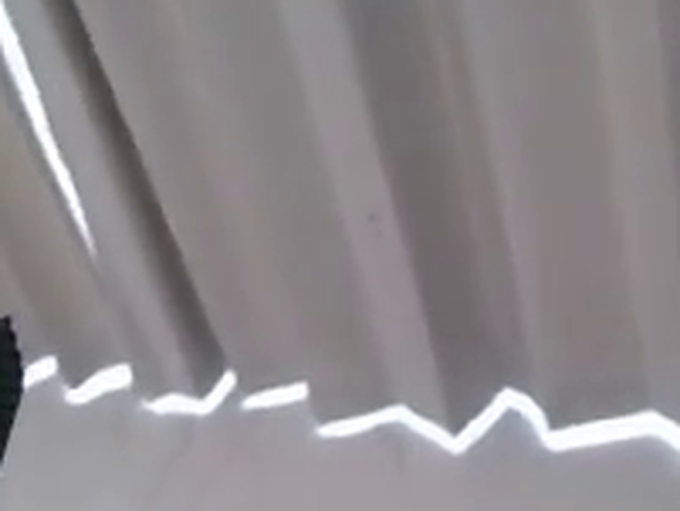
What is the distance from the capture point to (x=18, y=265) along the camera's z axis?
1815 millimetres

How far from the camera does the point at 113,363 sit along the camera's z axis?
1.873 metres

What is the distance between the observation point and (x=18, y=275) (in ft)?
6.011

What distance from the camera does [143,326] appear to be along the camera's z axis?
176.5 centimetres

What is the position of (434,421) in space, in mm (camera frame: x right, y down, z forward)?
(137, 243, 1581)

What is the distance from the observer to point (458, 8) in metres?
1.266

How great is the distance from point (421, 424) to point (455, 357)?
12.3cm

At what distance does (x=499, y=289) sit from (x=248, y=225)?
14.19 inches

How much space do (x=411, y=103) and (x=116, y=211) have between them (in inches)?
20.15

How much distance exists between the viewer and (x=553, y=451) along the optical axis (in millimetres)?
1472

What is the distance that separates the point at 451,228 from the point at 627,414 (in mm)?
356

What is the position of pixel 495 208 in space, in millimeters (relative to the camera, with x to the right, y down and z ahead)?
(196, -56, 1410)

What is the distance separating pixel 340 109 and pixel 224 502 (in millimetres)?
585

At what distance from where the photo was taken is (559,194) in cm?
134.9

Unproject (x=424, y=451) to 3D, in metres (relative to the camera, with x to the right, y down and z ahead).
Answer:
(0.119, 0.279, 1.534)

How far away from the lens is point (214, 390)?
177.1 cm

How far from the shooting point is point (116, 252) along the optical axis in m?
1.695

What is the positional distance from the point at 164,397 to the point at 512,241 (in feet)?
2.269
